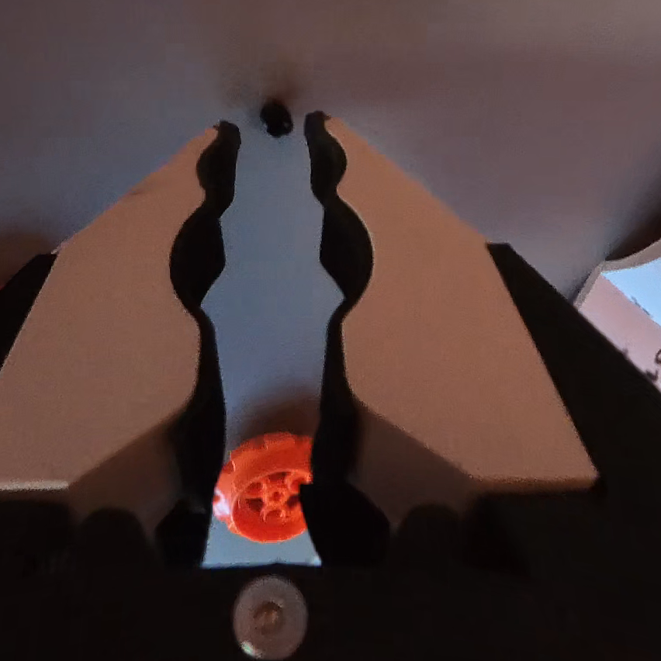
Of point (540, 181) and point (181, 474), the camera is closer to point (181, 474).
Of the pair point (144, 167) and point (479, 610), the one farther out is point (144, 167).
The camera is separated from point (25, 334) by 0.080 meters.
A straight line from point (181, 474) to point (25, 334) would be 0.027 meters long.
